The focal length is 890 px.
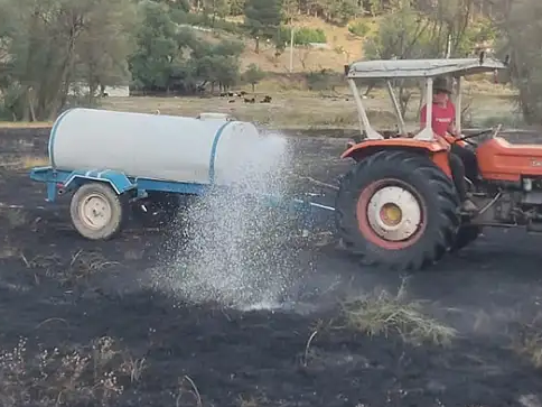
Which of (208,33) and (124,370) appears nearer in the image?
(124,370)

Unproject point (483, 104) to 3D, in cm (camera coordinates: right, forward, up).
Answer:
(854, 3672, 399)

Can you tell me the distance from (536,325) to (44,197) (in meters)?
7.75

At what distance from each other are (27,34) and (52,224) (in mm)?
24058

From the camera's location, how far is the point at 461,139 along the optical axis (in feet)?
28.5

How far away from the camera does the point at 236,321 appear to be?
681cm

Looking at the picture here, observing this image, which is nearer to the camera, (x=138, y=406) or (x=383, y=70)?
(x=138, y=406)

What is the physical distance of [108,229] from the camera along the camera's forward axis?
9.67 meters

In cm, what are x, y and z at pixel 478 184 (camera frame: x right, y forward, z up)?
(197, 868, 18)

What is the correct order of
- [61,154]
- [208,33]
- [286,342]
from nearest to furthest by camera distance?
[286,342] → [61,154] → [208,33]

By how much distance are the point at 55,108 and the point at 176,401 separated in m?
30.1

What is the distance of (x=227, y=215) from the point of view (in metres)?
9.82

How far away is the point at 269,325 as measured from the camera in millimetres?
6702

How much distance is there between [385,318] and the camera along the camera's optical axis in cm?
663

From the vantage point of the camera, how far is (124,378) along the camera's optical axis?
5.50 metres

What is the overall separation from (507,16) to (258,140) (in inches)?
970

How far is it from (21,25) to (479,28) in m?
18.3

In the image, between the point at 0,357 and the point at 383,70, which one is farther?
the point at 383,70

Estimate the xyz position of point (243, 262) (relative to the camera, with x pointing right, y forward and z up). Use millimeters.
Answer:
(-280, 8940, -594)

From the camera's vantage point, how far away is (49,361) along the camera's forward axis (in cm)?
576

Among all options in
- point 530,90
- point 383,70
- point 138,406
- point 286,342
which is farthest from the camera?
point 530,90

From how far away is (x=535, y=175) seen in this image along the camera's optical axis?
8.39 metres

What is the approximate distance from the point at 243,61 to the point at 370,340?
61608mm
